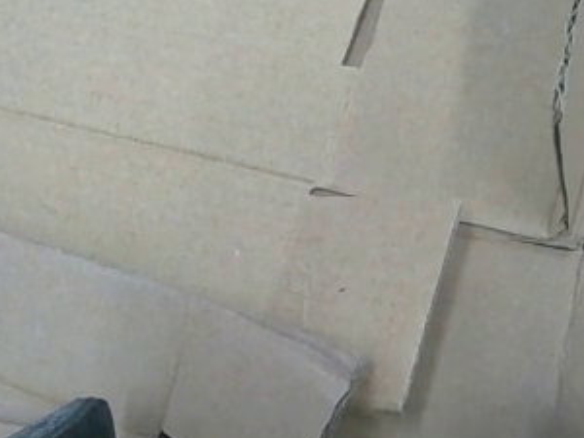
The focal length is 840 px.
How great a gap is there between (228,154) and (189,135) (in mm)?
11

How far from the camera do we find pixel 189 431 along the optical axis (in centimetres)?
15.1

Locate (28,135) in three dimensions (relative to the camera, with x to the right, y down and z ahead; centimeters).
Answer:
(-6.1, -1.9, 20.4)

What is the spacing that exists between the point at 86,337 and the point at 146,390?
0.016 metres

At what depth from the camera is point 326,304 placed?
0.164m

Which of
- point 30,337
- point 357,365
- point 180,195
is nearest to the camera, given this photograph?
point 357,365

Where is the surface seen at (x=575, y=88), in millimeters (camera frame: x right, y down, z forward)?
(61, -28, 180)

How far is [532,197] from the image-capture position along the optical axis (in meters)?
0.173

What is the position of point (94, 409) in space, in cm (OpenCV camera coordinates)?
(-3.3, 3.2, 14.1)

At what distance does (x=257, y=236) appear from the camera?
0.180 m

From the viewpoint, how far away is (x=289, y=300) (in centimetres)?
16.9

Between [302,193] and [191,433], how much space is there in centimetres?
5.9

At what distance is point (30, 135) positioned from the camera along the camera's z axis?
0.668 ft

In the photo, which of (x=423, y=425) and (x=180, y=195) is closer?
(x=423, y=425)

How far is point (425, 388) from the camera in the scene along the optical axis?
16.2 centimetres

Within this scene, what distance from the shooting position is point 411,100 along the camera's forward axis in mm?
188

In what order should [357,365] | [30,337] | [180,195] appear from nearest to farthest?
[357,365] < [30,337] < [180,195]

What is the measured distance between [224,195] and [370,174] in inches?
1.27

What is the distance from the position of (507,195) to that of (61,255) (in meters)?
0.091

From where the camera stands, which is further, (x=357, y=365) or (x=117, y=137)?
(x=117, y=137)

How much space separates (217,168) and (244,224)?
16 millimetres

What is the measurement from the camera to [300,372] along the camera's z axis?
14.1cm
